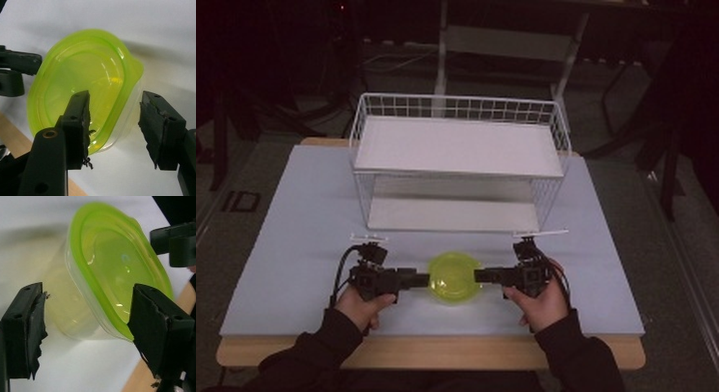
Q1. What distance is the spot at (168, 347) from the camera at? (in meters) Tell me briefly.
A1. Looks like 0.08 m.

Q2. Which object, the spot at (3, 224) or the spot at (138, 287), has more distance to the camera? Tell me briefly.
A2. The spot at (3, 224), I'd say.

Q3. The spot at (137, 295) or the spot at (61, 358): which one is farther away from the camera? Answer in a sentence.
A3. That's the spot at (61, 358).

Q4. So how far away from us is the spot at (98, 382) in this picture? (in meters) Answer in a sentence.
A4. I'd say 0.17 m.

